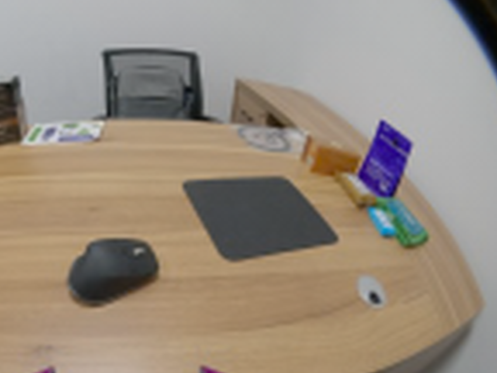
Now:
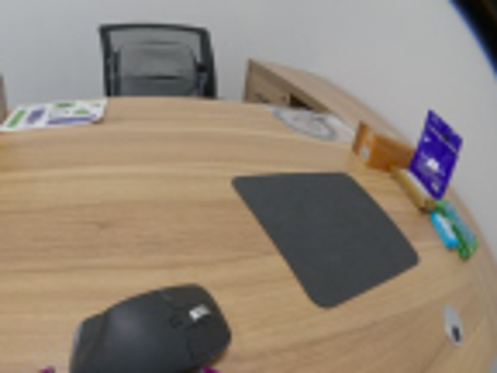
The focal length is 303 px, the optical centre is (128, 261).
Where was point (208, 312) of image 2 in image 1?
[145, 251]
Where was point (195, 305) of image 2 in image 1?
[137, 246]
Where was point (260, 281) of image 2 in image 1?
[186, 242]
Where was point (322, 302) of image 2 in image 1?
[229, 256]
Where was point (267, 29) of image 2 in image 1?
[258, 48]
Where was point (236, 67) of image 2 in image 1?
[227, 85]
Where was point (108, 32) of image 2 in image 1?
[110, 57]
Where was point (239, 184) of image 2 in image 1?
[187, 185]
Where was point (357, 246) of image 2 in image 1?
[271, 227]
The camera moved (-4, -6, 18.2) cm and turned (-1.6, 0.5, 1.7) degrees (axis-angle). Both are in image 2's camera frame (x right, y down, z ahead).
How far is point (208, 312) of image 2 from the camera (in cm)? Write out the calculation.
In image 1: (145, 251)
Lens distortion: small
Corrected for the turn = (145, 251) rotated by (1.6, -0.5, -1.7) degrees = (142, 242)
Disparity in y = 242 - 312 = -70 px
Pixels from centre = 242 - 261 = -19 px
Depth = (focal length * move down - pixels from centre * move ahead) / disparity = (303 * (-6) - (-19) * 18.2) / (-70) = (-1818 - (-345.8)) / (-70) = -1472.2 / (-70) = 21.0 cm
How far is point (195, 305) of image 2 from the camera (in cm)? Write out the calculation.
In image 1: (137, 246)
Lens distortion: small
Corrected for the turn = (137, 246) rotated by (1.6, -0.5, -1.7) degrees = (134, 237)
Disparity in y = 237 - 305 = -68 px
Pixels from centre = 237 - 261 = -24 px
Depth = (focal length * move down - pixels from centre * move ahead) / disparity = (303 * (-6) - (-24) * 18.2) / (-68) = (-1818 - (-436.8)) / (-68) = -1381.2 / (-68) = 20.3 cm
